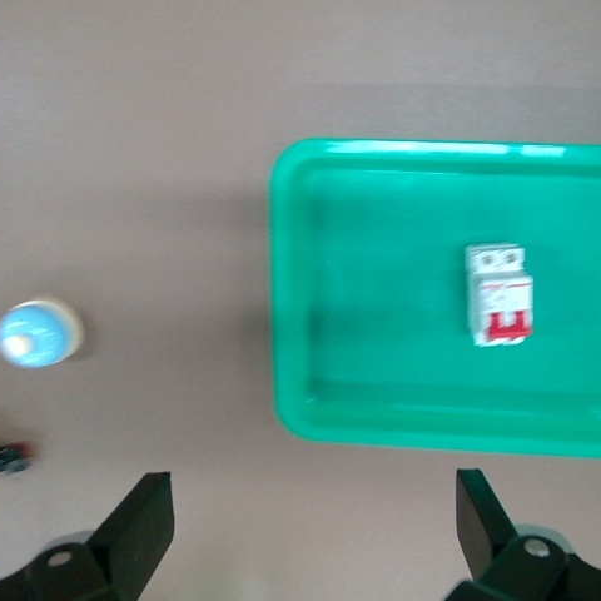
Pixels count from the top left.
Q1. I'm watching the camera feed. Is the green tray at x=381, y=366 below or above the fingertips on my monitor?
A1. above

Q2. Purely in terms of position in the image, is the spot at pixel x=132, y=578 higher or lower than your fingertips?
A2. lower

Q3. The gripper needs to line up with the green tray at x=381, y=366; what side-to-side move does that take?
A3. 4.6 centimetres right

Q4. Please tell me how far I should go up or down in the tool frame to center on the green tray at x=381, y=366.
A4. 3.1 centimetres down

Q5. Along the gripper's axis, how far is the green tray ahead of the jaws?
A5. 27.8 centimetres

